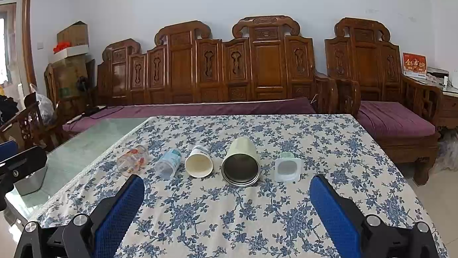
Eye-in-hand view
teleop here, will the white paper cup @ x=199, y=165 fit between the pads at 2.2 inches open?
=> no
